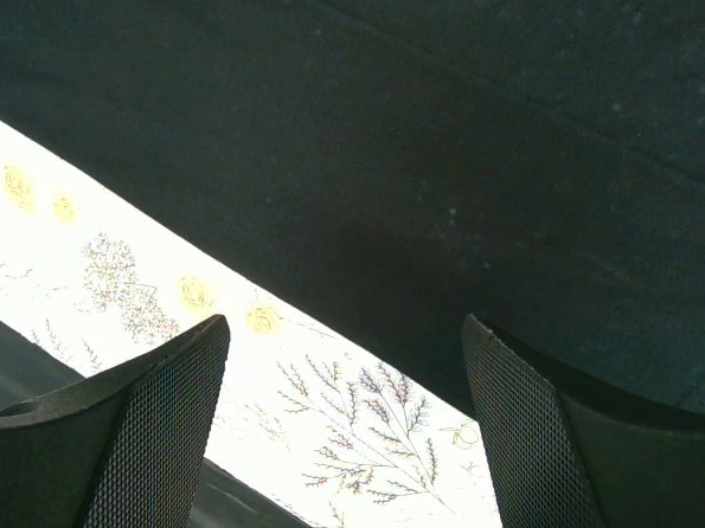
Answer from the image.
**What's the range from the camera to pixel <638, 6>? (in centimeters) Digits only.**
15.0

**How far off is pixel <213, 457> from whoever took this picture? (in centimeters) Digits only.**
29.4

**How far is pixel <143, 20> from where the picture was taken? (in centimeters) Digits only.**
22.3

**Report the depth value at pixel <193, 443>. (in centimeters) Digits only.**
11.6

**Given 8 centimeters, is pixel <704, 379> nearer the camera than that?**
No.

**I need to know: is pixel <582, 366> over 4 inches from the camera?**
Yes.

